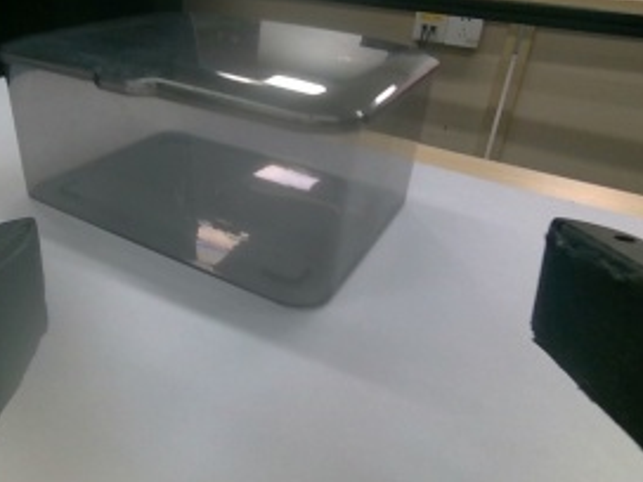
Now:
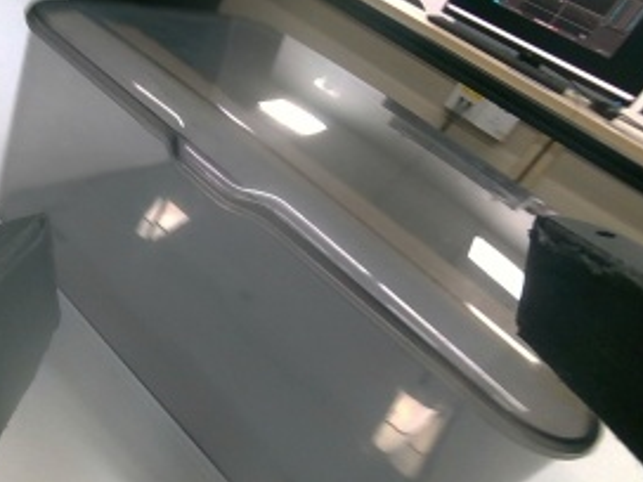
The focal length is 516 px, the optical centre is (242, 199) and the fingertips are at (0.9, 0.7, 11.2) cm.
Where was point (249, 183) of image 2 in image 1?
[142, 79]
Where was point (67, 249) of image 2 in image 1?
[85, 203]
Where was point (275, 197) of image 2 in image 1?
[155, 78]
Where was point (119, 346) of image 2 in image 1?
[135, 238]
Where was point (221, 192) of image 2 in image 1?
[133, 95]
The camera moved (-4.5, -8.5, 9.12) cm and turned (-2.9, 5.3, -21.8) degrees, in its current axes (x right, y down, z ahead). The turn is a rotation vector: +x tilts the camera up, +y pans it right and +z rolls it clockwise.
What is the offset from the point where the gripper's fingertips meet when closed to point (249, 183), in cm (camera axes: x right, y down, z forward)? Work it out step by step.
Match in image 1: (142, 79)
Lens distortion: small
With the camera's turn undone = (142, 79) rotated by (2.9, -5.3, 21.8) degrees = (150, 10)
Disparity in y = 10 − 183 = -173 px
Pixels from centre = 10 − 199 = -189 px
Depth = (focal length × move down − pixels from centre × move ahead) / disparity = (516 × (-8.5) − (-189) × 9.12) / (-173) = (-4386 − (-1723.68)) / (-173) = -2662.32 / (-173) = 15.4 cm
Right of the camera = (x − centre x) × depth / focal length = (249 − 242) × 15.4 / 516 = 0.2 cm
Down from the camera = (y − centre y) × depth / focal length = (183 − 199) × 15.4 / 516 = -0.5 cm
Offset = (right, down, depth) − fingertips = (0.2, -0.5, 15.4) − (0.9, 0.7, 11.2) = (-0.7, -1.2, 4.2) cm
Would closing now pinch that exact spot? no
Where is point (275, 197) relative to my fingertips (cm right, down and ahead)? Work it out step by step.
Match in image 1: (155, 78)
Lens distortion: small
With the camera's turn undone = (155, 78) rotated by (2.9, -5.3, 21.8) degrees = (163, 15)
Disparity in y = 15 − 197 = -182 px
Pixels from centre = 15 − 199 = -184 px
Depth = (focal length × move down − pixels from centre × move ahead) / disparity = (516 × (-8.5) − (-184) × 9.12) / (-182) = (-4386 − (-1678.08)) / (-182) = -2707.92 / (-182) = 14.9 cm
Right of the camera = (x − centre x) × depth / focal length = (275 − 242) × 14.9 / 516 = 1.0 cm
Down from the camera = (y − centre y) × depth / focal length = (197 − 199) × 14.9 / 516 = -0.1 cm
Offset = (right, down, depth) − fingertips = (1.0, -0.1, 14.9) − (0.9, 0.7, 11.2) = (0.1, -0.8, 3.7) cm
Would closing now pinch that exact spot? no
